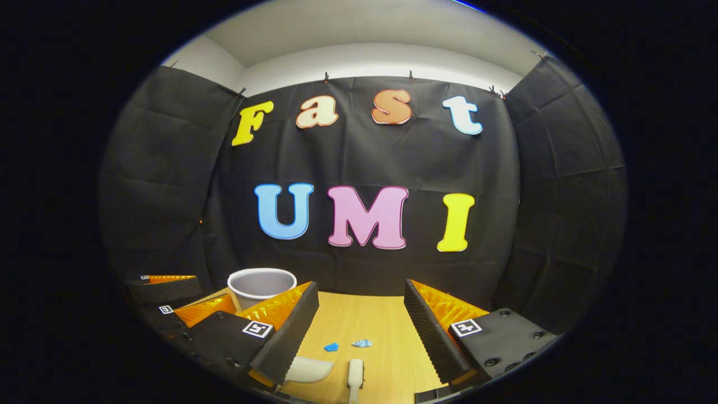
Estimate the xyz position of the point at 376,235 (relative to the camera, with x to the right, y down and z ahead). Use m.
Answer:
(0.057, 0.079, 0.580)

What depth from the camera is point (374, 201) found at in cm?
55.7

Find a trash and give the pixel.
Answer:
[332, 347]

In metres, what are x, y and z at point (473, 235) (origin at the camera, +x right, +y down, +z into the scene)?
(0.434, 0.088, 0.528)

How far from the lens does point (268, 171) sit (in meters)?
0.581

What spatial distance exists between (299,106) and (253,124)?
0.816 ft

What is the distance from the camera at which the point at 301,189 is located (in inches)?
22.90

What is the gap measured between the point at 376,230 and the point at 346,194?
0.551 ft

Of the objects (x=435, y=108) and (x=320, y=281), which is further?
(x=320, y=281)

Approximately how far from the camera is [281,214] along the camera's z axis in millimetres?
609

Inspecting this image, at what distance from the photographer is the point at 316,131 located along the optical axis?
1.744ft

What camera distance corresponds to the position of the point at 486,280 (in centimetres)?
54.2

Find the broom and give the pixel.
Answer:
[355, 374]

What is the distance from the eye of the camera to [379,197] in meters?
0.553

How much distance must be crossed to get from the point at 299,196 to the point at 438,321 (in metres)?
0.600

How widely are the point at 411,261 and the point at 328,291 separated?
1.220 feet

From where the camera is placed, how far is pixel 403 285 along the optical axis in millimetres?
600

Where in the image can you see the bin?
[261, 285]

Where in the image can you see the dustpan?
(307, 371)
